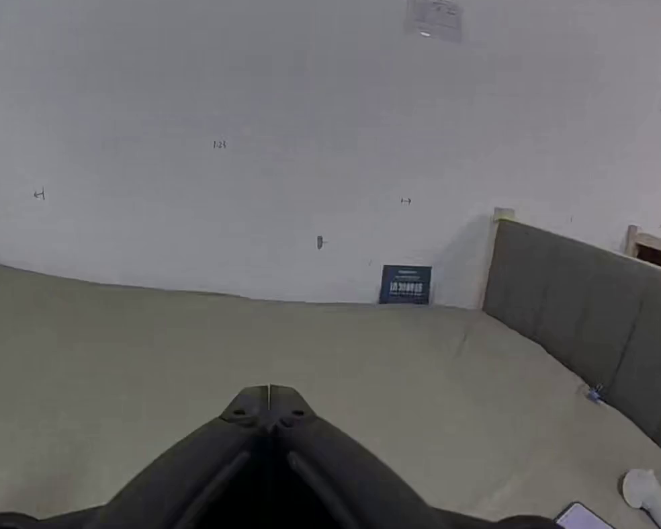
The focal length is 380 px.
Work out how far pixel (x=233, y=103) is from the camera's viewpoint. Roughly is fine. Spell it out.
one hundred seven centimetres
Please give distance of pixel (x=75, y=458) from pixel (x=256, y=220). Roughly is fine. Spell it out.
eighty-seven centimetres
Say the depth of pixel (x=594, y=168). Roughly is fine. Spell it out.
one hundred thirty-one centimetres
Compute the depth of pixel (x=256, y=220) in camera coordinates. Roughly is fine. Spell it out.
one hundred seventeen centimetres
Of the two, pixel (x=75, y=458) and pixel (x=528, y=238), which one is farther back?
pixel (x=528, y=238)
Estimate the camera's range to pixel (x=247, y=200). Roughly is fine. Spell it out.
one hundred fifteen centimetres
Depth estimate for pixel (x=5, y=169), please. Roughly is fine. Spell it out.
ninety-eight centimetres
